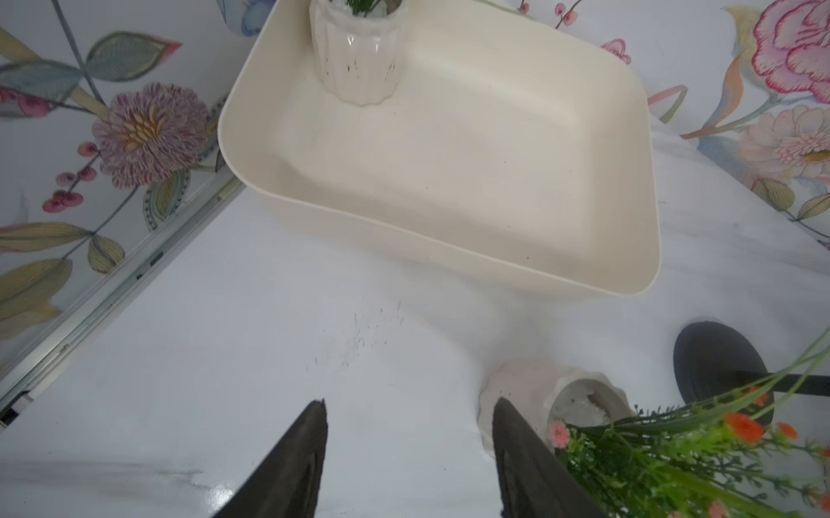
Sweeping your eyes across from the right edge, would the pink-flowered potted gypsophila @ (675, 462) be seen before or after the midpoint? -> Before.
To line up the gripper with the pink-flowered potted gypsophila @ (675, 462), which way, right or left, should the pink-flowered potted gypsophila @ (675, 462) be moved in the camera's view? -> Left.
